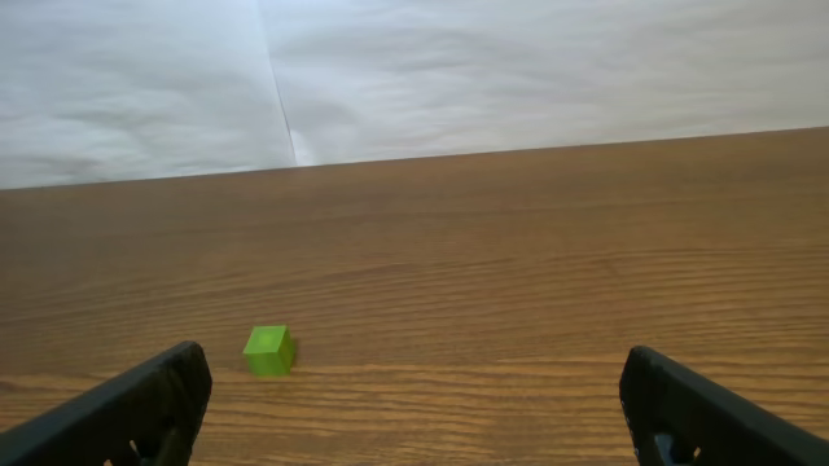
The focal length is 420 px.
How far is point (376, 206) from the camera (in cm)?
52.2
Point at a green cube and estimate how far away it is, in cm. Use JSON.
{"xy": [268, 351], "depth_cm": 30.3}
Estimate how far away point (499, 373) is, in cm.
29.8
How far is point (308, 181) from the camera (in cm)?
60.5
